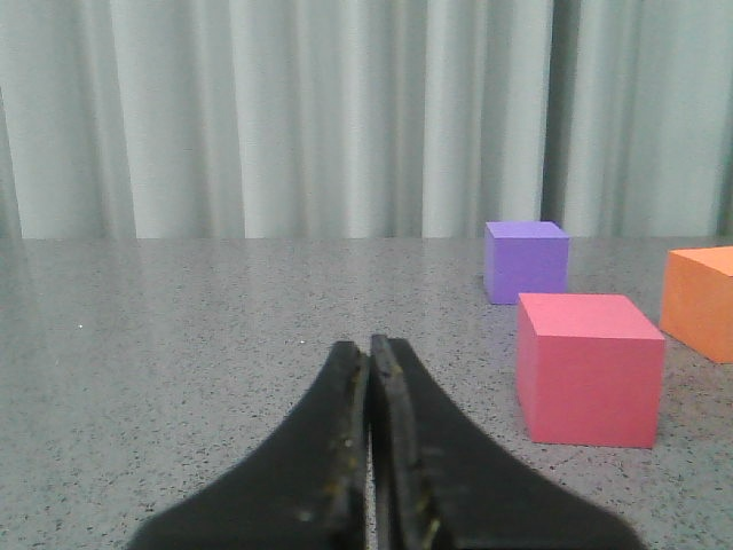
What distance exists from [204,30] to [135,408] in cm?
51.0

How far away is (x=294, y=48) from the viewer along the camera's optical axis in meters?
0.692

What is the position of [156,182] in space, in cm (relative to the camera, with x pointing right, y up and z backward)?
(-27.0, 8.5, -72.1)

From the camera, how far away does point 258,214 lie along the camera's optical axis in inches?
28.46

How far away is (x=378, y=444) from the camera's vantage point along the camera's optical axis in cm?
10.4

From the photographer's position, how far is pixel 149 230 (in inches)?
28.82

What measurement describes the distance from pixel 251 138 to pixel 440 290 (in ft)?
1.067

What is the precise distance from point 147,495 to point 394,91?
55.3cm

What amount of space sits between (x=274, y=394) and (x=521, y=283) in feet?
0.779

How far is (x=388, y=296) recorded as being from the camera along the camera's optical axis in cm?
51.3

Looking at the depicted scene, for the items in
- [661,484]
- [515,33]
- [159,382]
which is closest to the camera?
[661,484]

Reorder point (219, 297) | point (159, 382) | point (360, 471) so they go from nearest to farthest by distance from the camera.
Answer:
point (360, 471)
point (159, 382)
point (219, 297)

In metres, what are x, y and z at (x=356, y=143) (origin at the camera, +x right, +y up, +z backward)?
(-0.013, 0.129, -0.687)

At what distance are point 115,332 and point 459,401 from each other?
0.279m

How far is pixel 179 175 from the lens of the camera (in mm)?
730

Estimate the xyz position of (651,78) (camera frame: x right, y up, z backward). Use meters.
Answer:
(0.341, 0.205, -0.681)

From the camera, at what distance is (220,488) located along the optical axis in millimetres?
65

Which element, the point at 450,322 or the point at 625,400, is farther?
the point at 450,322

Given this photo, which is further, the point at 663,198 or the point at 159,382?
the point at 663,198

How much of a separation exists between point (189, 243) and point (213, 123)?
157 mm

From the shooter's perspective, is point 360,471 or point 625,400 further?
point 625,400

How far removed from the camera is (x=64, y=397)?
1.154 feet

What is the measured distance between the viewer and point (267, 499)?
0.063 meters
